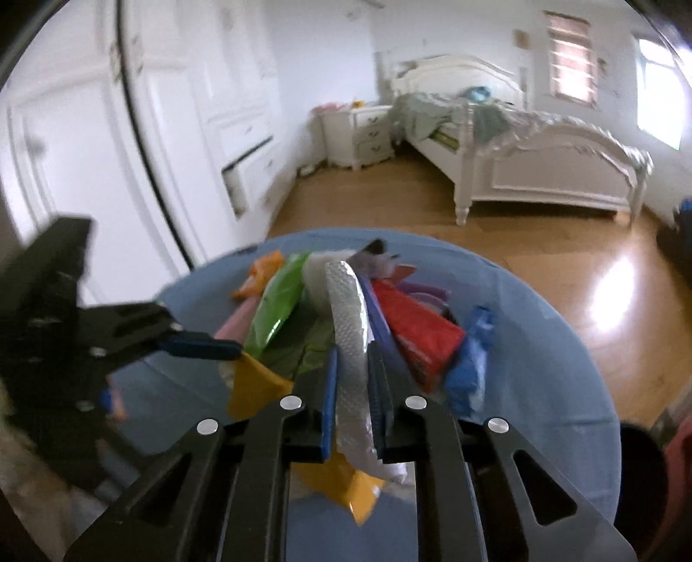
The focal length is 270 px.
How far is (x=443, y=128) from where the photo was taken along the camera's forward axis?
1.454 metres

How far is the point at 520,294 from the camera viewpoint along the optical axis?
0.801 ft

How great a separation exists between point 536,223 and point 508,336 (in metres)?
1.602

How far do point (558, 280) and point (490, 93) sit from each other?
2.602 meters

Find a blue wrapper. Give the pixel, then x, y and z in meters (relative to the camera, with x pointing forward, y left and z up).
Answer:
(469, 368), at (0.160, -0.081, -0.054)

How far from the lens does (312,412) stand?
0.255ft

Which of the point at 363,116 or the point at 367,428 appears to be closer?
the point at 367,428

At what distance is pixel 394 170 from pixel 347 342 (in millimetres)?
2367

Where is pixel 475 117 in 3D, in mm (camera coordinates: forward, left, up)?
(1004, -615, 832)

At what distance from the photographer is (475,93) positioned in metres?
2.127

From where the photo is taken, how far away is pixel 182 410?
0.202 meters

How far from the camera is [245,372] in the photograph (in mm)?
166

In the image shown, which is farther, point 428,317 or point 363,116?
point 363,116

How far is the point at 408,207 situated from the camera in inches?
63.94

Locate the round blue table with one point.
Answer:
[562, 381]

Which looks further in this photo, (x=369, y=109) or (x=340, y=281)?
(x=369, y=109)

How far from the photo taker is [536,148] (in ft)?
3.435

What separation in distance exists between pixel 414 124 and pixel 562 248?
5.326ft

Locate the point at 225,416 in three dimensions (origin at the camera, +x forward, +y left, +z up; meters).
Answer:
(0.197, 0.109, -0.113)
